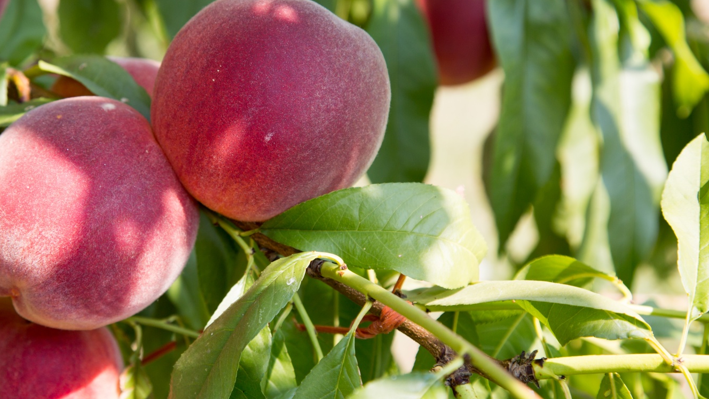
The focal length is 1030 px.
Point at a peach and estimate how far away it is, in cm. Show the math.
Pixel: (268, 104)
Opposite edges: (155, 135), (385, 71)
Span in pixels = sqrt((385 - 155)^2 + (135 - 71)^2) = 239 px
Physical span: about 7.8 cm
Depth = focal length * physical span / span in pixels = 1030 * 7.8 / 239 = 33.6 cm
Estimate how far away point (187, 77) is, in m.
0.341
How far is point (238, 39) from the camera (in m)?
0.335
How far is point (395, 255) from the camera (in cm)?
31.3
